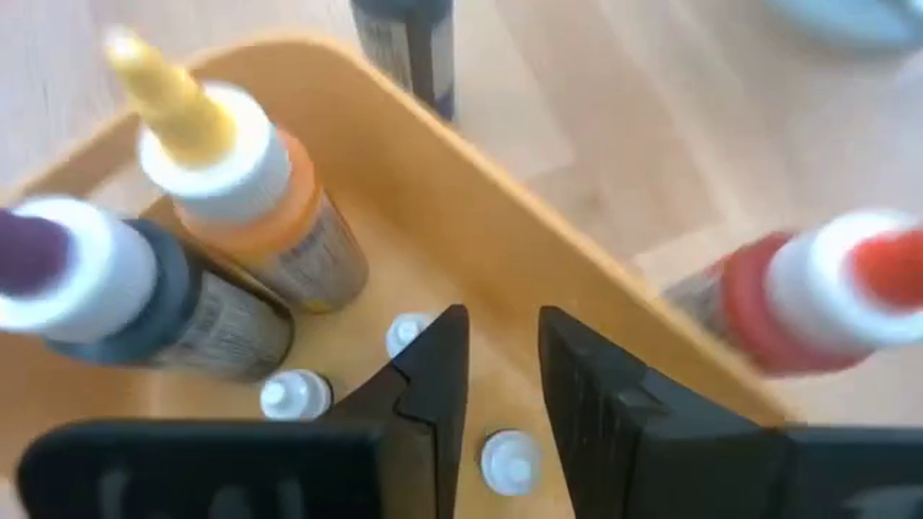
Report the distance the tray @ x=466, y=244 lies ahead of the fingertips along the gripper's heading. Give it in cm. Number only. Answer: 5.0
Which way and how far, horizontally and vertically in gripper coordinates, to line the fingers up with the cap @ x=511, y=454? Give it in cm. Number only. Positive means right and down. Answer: (0.6, 5.6)
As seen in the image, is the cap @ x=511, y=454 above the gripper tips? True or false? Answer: False.
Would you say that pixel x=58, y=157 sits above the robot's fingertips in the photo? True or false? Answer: True.
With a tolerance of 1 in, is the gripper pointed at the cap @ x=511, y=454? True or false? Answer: False.
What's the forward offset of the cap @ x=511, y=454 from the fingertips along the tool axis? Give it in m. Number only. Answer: 0.023
